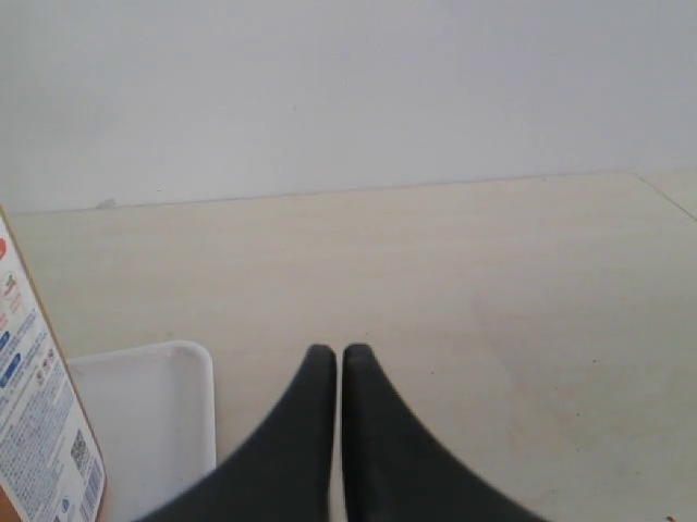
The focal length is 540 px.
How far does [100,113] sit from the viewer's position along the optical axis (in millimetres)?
522

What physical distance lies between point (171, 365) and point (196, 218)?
221mm

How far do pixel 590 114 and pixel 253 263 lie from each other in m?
0.39

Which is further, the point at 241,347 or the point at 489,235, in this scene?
the point at 489,235

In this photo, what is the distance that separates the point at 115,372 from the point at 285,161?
282 mm

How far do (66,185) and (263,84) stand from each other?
9.26 inches

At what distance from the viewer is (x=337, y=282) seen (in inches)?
18.03

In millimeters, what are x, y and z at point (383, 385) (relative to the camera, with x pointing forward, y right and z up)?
(96, 6, -26)

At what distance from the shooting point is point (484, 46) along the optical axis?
1.704ft

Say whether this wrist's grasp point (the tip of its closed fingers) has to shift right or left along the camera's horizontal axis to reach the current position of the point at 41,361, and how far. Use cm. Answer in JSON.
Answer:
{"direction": "left", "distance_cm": 13.0}

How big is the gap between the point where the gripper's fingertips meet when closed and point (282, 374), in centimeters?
25.9

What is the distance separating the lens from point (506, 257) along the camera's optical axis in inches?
19.02

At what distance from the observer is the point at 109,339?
1.324 feet

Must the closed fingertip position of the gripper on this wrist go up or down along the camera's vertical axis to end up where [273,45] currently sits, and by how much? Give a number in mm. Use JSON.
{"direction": "up", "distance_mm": 210}

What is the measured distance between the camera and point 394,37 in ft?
1.66

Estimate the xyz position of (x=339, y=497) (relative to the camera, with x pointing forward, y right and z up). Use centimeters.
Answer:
(10.5, -0.2, -5.0)

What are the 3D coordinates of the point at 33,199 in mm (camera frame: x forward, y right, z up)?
(571, -331, 41)

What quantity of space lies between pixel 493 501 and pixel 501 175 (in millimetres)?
580

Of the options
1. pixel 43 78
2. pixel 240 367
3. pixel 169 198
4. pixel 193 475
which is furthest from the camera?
pixel 169 198

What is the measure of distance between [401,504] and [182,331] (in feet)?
1.23

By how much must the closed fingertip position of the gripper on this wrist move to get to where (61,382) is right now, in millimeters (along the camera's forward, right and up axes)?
(128, -130, -34)

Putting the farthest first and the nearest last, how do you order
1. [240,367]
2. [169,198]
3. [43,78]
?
[169,198]
[43,78]
[240,367]

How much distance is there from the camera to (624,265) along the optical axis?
46.8 centimetres

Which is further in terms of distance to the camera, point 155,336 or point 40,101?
point 40,101

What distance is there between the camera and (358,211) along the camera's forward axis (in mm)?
564

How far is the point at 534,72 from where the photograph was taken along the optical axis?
54.1 cm

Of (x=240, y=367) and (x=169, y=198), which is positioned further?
(x=169, y=198)
